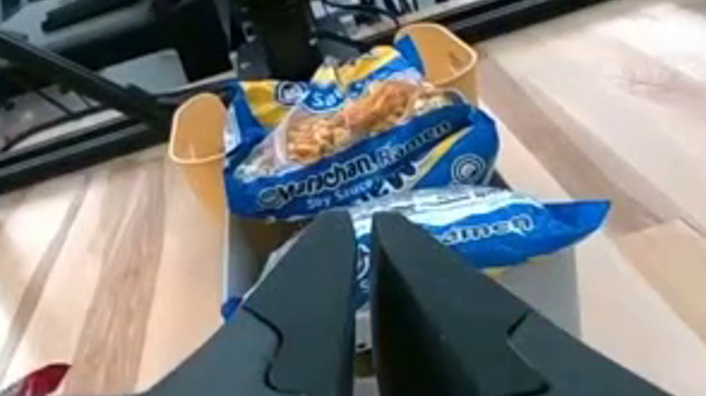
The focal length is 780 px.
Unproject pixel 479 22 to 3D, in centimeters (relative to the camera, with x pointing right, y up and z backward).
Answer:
(12.7, 17.9, -78.8)

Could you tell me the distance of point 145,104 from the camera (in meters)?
0.779

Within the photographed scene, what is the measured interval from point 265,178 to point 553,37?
0.510 metres

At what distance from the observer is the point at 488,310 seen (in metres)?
0.076

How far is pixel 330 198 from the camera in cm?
29.1

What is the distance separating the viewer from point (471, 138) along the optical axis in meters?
0.290

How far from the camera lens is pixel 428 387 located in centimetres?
7.5

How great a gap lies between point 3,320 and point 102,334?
0.328 feet

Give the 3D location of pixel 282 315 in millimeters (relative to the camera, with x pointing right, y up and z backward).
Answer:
(-7, -11, -74)

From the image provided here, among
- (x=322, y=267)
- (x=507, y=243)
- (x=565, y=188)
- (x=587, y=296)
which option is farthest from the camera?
(x=565, y=188)

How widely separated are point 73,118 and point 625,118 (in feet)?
1.941

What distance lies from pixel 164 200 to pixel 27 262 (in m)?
0.119

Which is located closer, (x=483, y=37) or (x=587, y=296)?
(x=587, y=296)

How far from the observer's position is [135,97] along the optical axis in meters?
0.777

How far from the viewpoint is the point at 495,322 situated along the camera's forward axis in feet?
0.243

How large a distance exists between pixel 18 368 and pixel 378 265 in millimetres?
441

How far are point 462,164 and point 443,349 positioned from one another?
0.737 ft

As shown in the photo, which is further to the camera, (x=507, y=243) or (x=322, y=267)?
(x=507, y=243)

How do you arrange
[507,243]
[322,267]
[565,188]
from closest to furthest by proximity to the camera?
1. [322,267]
2. [507,243]
3. [565,188]

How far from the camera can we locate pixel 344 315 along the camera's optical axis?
0.247 ft

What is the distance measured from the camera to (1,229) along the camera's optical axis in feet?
2.217

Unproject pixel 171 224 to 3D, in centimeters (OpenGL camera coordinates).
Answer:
(-14.1, -2.0, -59.2)

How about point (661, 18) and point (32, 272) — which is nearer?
point (32, 272)
